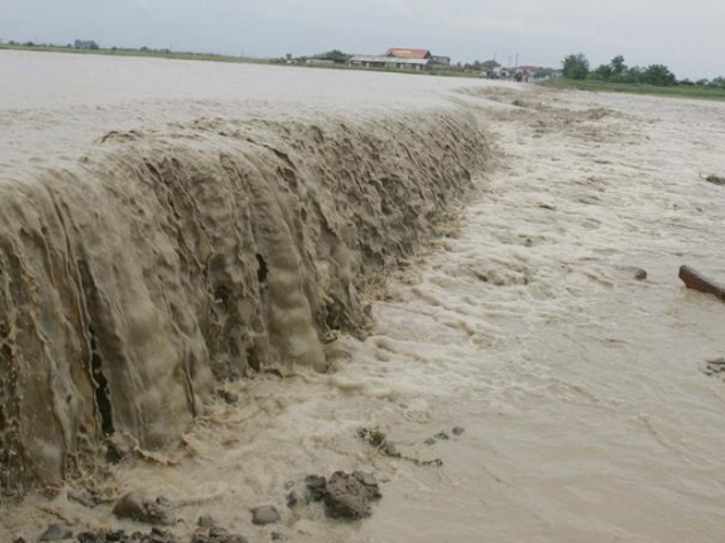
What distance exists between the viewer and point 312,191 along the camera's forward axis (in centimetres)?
692

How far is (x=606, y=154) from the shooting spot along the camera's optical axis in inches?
770

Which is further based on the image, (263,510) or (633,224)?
(633,224)

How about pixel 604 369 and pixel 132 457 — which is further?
pixel 604 369

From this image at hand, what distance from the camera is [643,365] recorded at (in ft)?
20.1

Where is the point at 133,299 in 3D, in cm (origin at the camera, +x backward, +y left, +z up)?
(-435, 134, -17)

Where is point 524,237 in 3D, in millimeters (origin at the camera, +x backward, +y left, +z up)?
(-10092, -2160, 449)

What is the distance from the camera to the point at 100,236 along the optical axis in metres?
4.30

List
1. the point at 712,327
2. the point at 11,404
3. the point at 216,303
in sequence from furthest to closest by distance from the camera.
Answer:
the point at 712,327
the point at 216,303
the point at 11,404

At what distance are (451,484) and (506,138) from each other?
1762cm

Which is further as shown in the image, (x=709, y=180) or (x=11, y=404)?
(x=709, y=180)

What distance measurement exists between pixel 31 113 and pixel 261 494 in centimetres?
667

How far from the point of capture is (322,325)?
244 inches

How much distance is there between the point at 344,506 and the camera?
3778mm

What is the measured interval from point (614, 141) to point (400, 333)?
60.2 ft

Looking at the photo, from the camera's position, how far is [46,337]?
3666 millimetres

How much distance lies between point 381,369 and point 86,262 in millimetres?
2443

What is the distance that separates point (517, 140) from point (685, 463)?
56.1ft

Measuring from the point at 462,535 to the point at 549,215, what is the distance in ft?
28.1

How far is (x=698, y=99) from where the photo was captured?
6476 cm

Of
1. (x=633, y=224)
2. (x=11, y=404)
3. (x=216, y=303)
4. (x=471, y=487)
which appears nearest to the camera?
(x=11, y=404)

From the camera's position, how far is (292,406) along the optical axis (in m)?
5.00

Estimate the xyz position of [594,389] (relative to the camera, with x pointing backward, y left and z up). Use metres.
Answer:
(-5.62, -1.72, -0.88)
